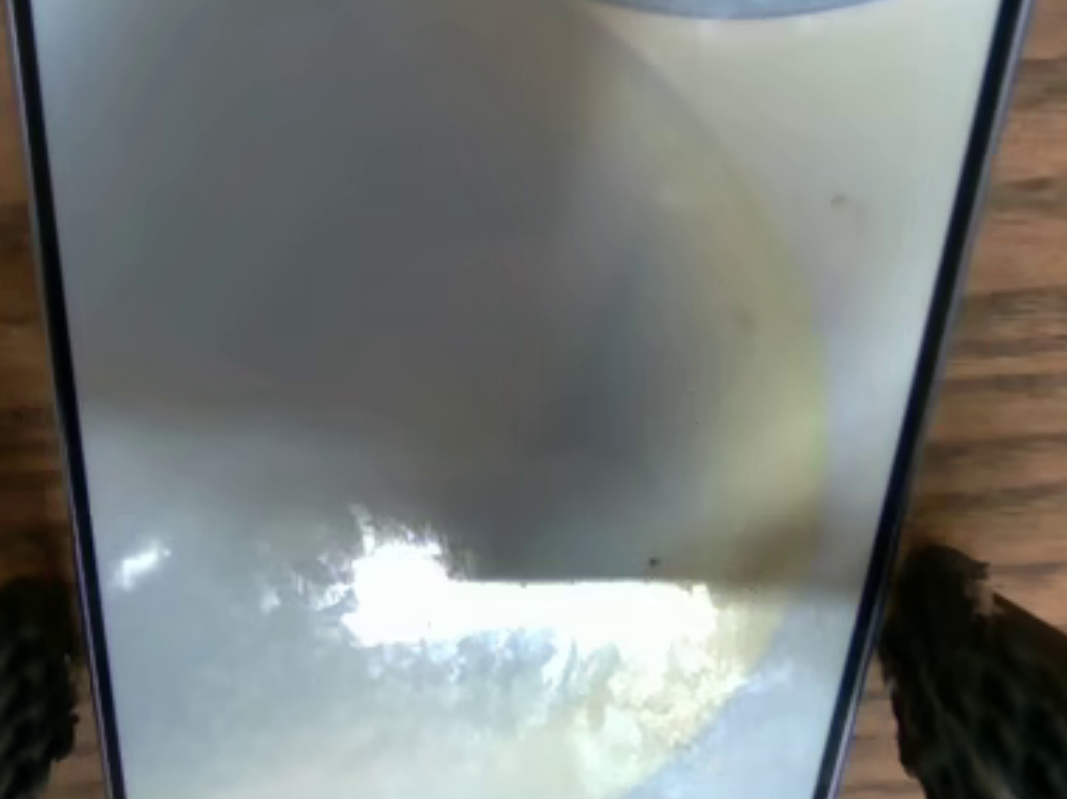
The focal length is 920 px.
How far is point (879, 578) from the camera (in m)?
0.092
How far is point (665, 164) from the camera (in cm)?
7.6
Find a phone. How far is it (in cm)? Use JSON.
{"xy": [516, 74], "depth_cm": 7.3}
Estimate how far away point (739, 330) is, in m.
0.081
